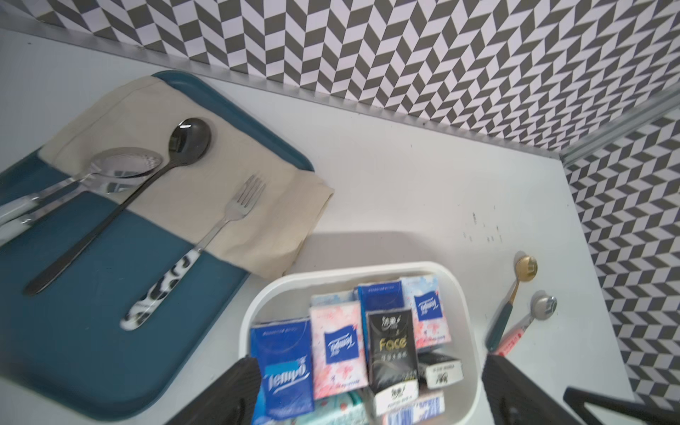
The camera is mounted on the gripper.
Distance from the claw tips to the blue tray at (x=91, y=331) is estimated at 27.2 centimetres.
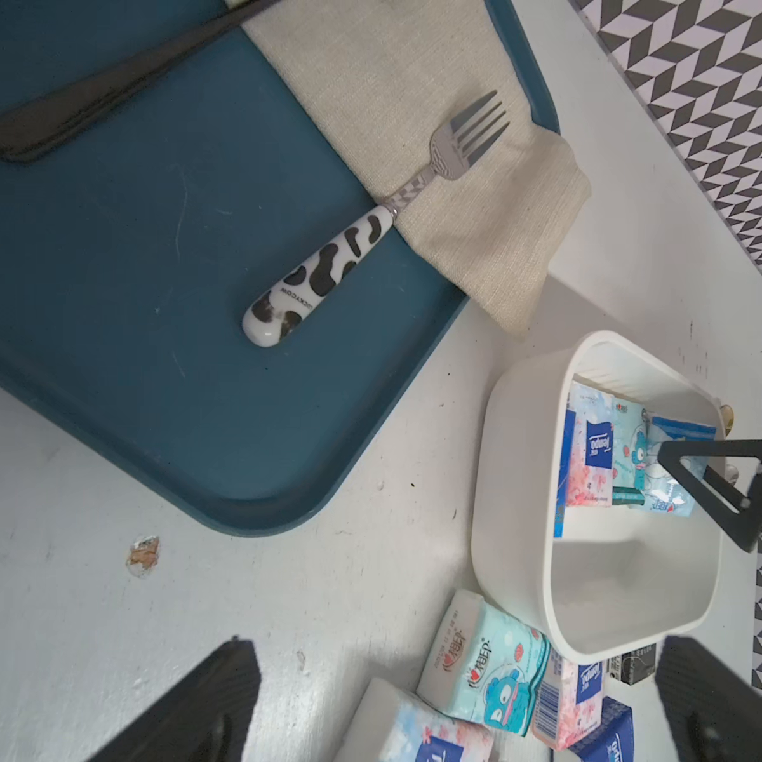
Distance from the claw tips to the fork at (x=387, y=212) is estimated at 17.0 centimetres.
